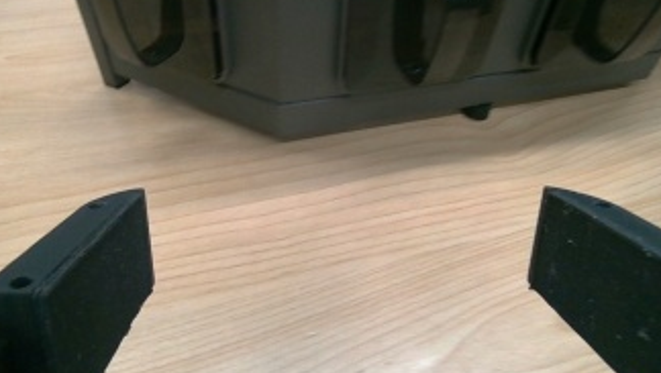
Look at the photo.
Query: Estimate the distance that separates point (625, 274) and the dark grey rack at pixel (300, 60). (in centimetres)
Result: I get 18.8 cm.
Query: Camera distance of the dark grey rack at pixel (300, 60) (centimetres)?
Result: Estimated at 23.5 cm.
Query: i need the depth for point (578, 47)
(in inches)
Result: It's roughly 10.7 in from the lens.
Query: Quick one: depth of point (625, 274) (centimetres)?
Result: Estimated at 8.0 cm.
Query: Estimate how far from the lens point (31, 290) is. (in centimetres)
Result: Approximately 5.7 cm.
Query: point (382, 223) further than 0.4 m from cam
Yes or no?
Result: no
